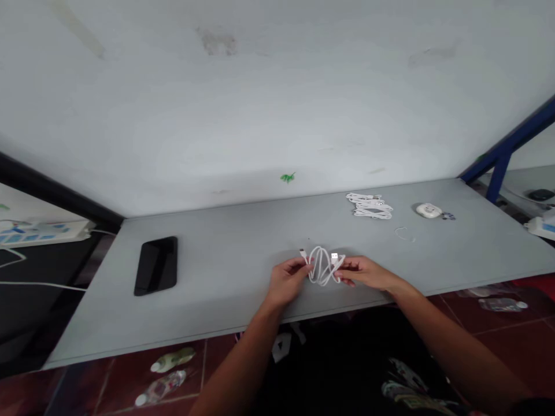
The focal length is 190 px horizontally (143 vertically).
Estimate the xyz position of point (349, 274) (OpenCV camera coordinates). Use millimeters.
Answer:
(141, 172, 349)

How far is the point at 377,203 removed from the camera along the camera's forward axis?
1.717 ft

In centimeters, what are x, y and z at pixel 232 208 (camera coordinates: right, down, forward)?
(-13.0, 0.1, 56.7)

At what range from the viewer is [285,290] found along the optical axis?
0.34 m

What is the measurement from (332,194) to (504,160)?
513mm

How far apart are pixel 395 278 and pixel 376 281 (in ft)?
0.12

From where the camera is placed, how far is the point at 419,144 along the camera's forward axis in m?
0.51

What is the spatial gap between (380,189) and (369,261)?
13.58 inches

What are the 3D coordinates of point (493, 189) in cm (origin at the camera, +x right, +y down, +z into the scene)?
(68.0, -7.7, 50.9)

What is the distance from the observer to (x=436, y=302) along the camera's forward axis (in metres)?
0.93

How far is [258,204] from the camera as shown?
57.1 cm

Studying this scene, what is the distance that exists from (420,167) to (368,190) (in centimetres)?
18.6

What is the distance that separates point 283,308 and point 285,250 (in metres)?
0.16

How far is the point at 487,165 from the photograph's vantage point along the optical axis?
1.652 ft

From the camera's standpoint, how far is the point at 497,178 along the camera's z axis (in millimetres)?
492

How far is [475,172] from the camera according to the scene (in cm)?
53.9

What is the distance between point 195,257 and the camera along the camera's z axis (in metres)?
0.48
